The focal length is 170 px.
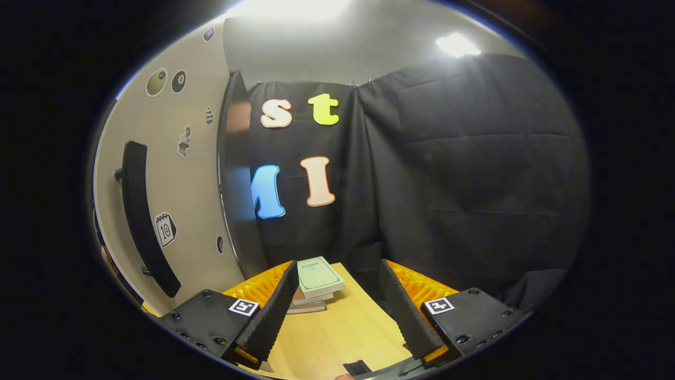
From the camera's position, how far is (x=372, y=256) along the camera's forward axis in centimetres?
87.9

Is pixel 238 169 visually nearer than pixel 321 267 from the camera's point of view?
Yes

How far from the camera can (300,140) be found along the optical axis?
85.0 centimetres

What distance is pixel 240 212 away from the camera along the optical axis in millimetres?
411

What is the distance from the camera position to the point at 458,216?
0.546 metres

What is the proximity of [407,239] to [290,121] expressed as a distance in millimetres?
929

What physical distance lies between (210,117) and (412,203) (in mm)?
807

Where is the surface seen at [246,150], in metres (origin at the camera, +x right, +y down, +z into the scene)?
(-0.343, -0.185, 0.541)

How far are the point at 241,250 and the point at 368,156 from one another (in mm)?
787

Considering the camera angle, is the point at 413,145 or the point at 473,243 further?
the point at 413,145

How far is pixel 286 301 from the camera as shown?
0.315 feet

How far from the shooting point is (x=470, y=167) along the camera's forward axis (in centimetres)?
49.8

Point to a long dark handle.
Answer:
(142,217)

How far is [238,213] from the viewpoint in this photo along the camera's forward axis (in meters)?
0.395

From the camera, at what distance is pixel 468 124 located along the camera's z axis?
18.47 inches

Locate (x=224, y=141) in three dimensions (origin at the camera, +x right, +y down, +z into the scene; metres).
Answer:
(-0.263, -0.138, 0.307)

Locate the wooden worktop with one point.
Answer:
(338,332)

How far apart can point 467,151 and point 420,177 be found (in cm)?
25.5
